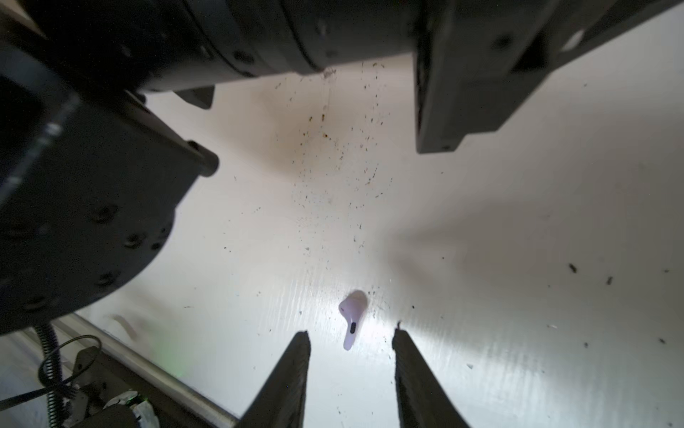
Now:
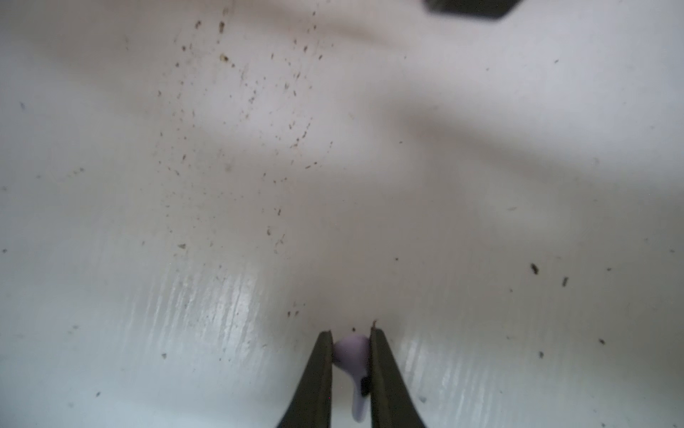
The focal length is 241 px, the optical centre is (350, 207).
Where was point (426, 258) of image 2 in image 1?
[468, 257]
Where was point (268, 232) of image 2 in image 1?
[354, 240]
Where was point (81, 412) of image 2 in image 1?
[264, 338]
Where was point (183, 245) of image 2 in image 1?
[307, 248]
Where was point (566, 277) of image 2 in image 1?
[610, 277]
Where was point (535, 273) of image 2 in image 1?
[574, 271]
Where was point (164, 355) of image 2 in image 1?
[300, 312]
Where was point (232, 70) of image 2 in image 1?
[329, 142]
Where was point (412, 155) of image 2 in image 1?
[452, 181]
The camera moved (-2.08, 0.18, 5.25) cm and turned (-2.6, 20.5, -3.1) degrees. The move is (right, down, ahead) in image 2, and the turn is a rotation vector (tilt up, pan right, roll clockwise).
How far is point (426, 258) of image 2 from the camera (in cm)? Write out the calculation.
In image 1: (468, 257)
Lens distortion: small
Corrected for the turn = (468, 257) rotated by (2.6, -20.5, 3.1) degrees = (371, 245)
Disparity in x = 371 - 426 = -55 px
Pixels from centre = 371 - 350 = 21 px
Depth = (focal length * move right - pixels from centre * move ahead) / disparity = (241 * (-2.08) - 21 * 5.25) / (-55) = (-501.28 - 110.25) / (-55) = -611.53 / (-55) = 11.1 cm
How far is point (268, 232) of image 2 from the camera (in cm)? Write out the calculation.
In image 1: (354, 240)
Lens distortion: small
Corrected for the turn = (354, 240) rotated by (2.6, -20.5, 3.1) degrees = (263, 228)
Disparity in x = 263 - 268 = -5 px, too small to triangulate
Depth by eye: about 10.6 cm
